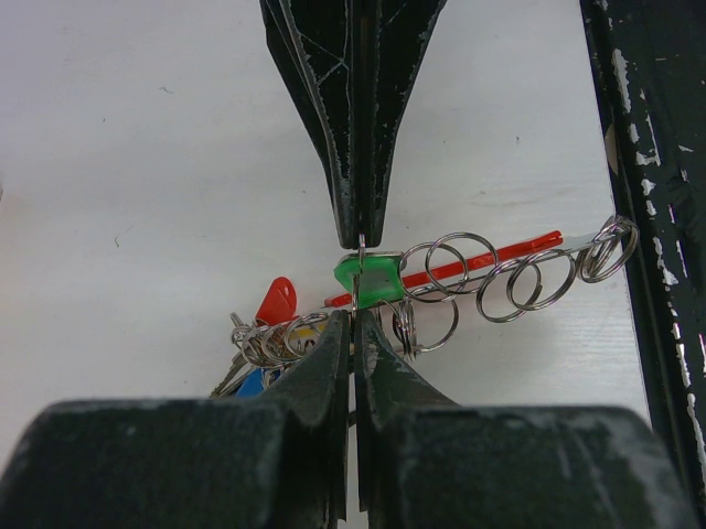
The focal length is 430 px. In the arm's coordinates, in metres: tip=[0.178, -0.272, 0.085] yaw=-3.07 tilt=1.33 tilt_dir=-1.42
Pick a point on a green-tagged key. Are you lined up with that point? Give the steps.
Green-tagged key: at (381, 283)
Spot straight below the gripper: (397, 362)
Gap right in the picture ≈ 0.013 m, after correcting for the viewing angle (in raw pixels, the point is left of the landing spot)
Gap up in the picture ≈ 0.009 m
Picture right, in the arm's axes = (cos(yaw), sin(yaw)) = (cos(-3.07), sin(-3.07)) = (-0.997, -0.072)
Picture up, in the arm's axes = (-sin(yaw), cos(yaw)) = (0.072, -0.997)
Move = gap right · picture right + gap up · picture up = 0.013 · (-0.997, -0.072) + 0.009 · (0.072, -0.997) = (-0.012, -0.010) m
Goal = tip + move = (0.178, -0.272) + (-0.012, -0.010) = (0.166, -0.282) m
Distance to move = √((-0.012)² + (-0.010)²) = 0.016 m
Lined up (within 0.02 m)? 0.016 < 0.02, so yes
